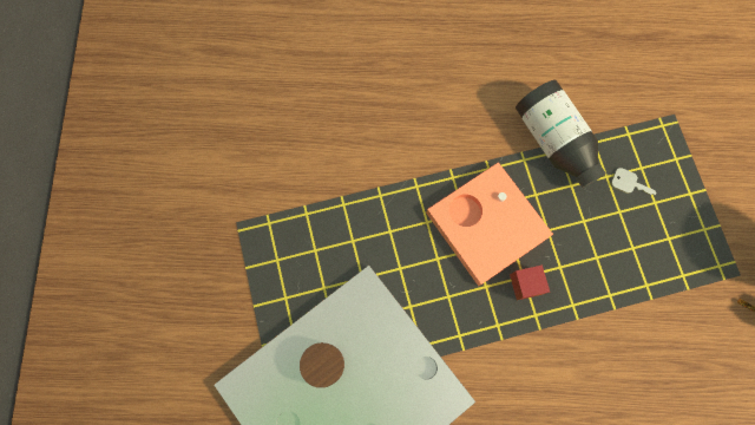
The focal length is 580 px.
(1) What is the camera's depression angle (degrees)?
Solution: About 76 deg
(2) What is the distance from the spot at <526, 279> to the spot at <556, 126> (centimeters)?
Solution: About 17 cm
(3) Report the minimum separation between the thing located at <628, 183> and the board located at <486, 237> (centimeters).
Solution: About 10 cm
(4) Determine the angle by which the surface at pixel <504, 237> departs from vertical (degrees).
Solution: About 90 deg
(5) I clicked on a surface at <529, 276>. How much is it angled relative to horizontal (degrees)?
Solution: About 0 deg
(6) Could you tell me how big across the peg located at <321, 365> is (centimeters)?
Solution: About 4 cm
